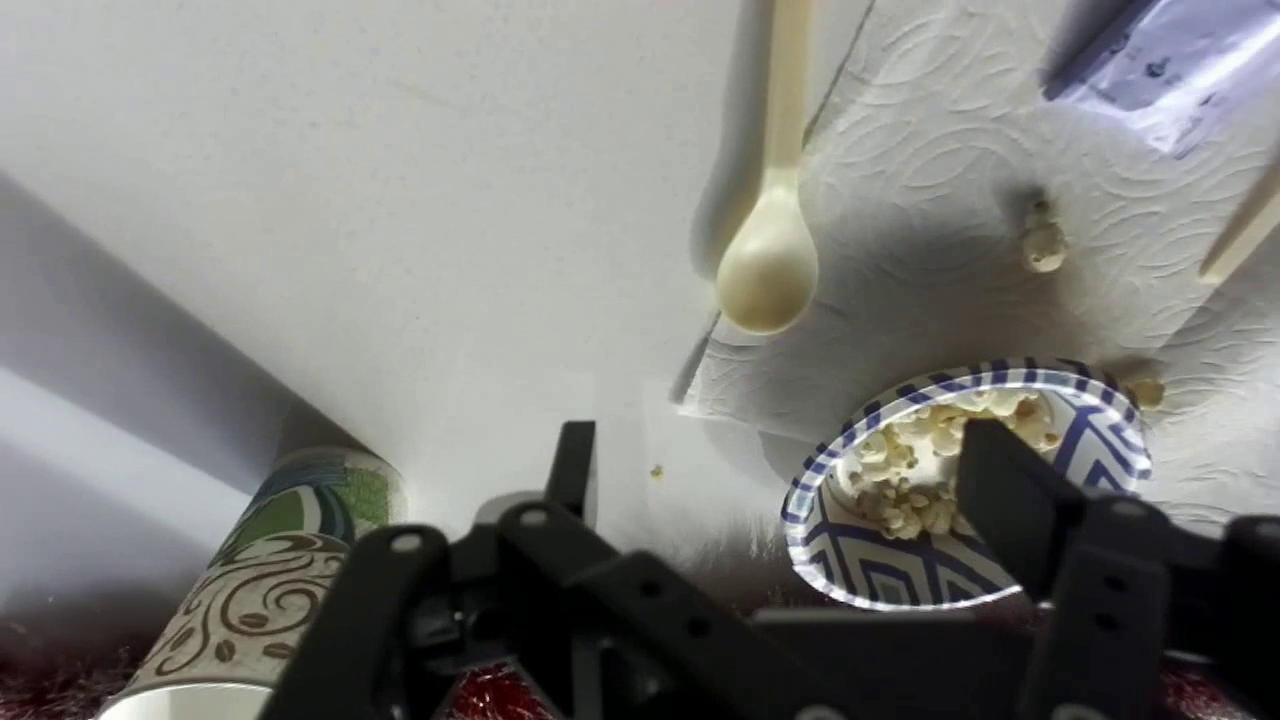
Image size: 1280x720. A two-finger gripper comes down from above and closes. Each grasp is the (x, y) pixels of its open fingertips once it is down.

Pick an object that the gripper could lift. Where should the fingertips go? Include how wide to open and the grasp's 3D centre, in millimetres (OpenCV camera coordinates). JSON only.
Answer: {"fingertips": [[993, 238], [1078, 247]], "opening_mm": 33, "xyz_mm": [139, -43, 259]}

